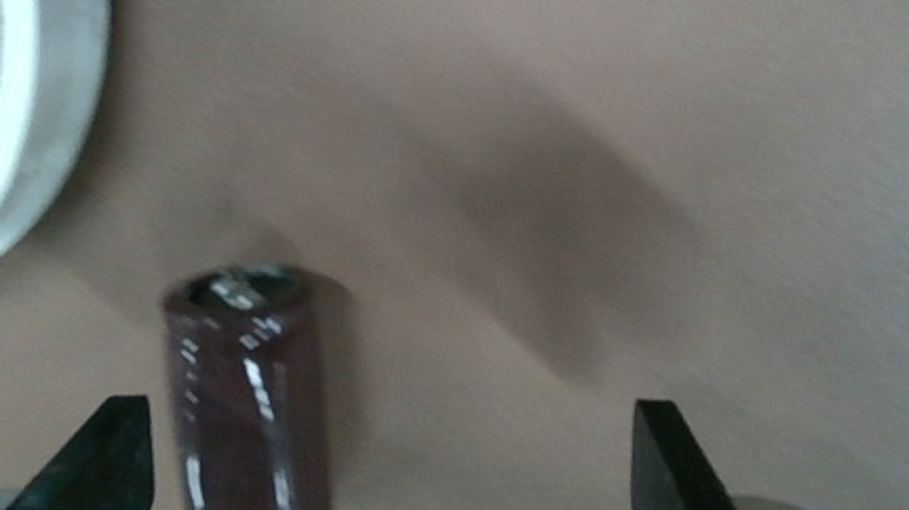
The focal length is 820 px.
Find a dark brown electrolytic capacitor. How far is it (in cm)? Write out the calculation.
Pixel: (254, 433)
Edge pixels: (176, 437), (325, 423)
Size in pixels = √((325 − 176)² + (437 − 423)²) = 150 px
Actual size ≈ 2.9 cm
Distance = focal length × actual size ÷ size in pixels = 820 × 2.9 ÷ 150 = 15.9 cm
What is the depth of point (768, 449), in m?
0.16
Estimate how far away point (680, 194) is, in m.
0.15
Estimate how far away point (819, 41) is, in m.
0.14
